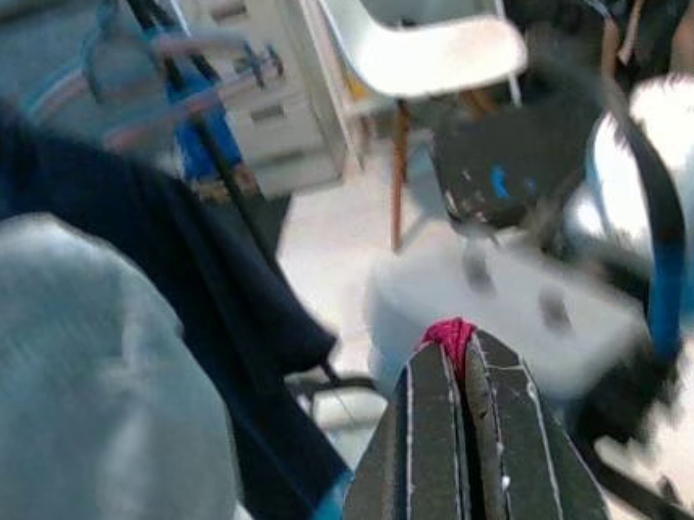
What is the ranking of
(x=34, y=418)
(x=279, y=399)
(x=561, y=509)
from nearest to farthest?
(x=561, y=509) < (x=34, y=418) < (x=279, y=399)

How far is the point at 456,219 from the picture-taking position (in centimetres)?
105.9

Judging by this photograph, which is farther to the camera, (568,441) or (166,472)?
(166,472)

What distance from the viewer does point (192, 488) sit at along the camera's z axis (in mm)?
514

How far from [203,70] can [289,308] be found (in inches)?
14.08

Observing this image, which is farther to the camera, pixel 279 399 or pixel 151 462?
pixel 279 399

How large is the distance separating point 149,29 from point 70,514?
1.970 ft

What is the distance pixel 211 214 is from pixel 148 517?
11.08 inches

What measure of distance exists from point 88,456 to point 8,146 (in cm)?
25.6

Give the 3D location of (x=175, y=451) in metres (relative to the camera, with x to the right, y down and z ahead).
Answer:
(-0.127, 0.143, 0.506)

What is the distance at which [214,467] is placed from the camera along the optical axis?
537 mm

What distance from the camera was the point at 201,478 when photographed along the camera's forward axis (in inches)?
20.61

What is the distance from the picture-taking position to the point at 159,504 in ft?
1.61

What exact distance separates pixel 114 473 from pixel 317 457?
346 mm

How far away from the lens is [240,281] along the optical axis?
27.24 inches

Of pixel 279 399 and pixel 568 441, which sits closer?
pixel 568 441

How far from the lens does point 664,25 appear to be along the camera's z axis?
880 millimetres

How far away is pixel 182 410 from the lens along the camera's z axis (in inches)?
20.27

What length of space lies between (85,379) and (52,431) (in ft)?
0.13

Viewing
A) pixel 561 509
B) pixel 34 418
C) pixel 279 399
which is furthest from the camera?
pixel 279 399

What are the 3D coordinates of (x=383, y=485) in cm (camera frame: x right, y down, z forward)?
(0.4, 2.5, 7.4)

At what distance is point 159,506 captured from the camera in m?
0.49

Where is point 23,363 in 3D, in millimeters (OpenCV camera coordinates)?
(-206, 67, 442)
